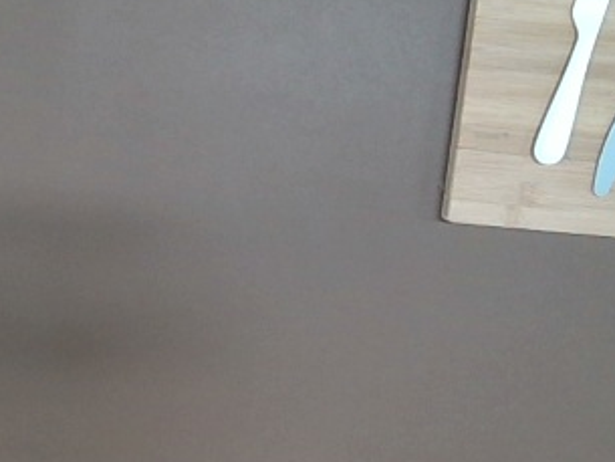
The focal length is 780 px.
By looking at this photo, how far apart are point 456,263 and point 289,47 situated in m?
0.209

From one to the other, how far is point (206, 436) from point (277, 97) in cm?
27.2

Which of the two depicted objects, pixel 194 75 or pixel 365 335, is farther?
pixel 365 335

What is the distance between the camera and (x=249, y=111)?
58.6cm

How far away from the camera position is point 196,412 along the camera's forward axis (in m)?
0.614

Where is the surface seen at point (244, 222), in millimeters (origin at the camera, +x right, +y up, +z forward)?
(-49, 6, 598)

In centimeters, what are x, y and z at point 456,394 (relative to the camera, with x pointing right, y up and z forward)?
(11.7, -13.1, 64.1)

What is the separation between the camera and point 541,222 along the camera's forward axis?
0.615 meters

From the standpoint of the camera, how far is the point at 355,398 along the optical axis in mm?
630

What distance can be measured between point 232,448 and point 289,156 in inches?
9.36

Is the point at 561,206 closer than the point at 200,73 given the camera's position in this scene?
No

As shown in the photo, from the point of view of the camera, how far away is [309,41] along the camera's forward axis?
58.5 centimetres

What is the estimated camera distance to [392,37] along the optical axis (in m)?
0.593

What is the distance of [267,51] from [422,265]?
20.2 cm

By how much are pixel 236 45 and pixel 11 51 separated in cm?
16.7

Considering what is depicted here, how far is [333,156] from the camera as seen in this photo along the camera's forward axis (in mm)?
600

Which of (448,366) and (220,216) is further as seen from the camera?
(448,366)

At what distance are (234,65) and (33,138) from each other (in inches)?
6.31

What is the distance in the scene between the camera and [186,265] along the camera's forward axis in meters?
0.596

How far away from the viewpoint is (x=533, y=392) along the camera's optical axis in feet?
2.127

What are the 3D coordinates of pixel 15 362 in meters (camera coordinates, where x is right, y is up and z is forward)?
(-0.230, -0.103, 0.588)
